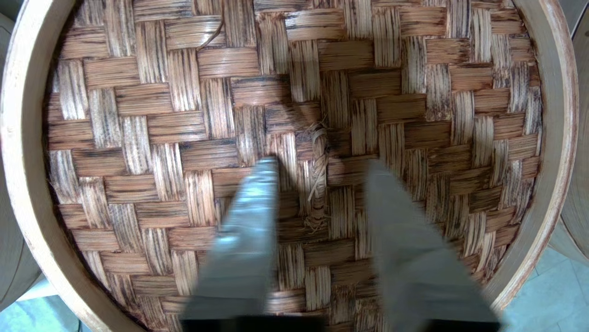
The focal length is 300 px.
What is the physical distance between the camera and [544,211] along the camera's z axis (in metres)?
0.165

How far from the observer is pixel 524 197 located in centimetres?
17.0

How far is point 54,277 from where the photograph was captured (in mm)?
140

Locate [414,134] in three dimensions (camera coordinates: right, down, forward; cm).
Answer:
(5.9, -1.7, 14.7)

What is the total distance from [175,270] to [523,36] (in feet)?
0.700

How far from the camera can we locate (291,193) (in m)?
0.147

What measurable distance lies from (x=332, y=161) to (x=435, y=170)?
5.5cm

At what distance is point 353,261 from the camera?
159 millimetres

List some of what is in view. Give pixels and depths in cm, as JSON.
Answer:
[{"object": "bamboo steamer lid", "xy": [294, 138], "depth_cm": 14.2}]

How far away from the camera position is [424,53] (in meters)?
0.140

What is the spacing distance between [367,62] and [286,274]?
113mm

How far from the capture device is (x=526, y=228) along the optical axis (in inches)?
6.75

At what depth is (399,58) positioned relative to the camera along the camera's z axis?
13.9 centimetres

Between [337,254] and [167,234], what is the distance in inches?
3.44

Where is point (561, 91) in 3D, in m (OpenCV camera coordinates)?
(0.134, -0.039, 0.149)
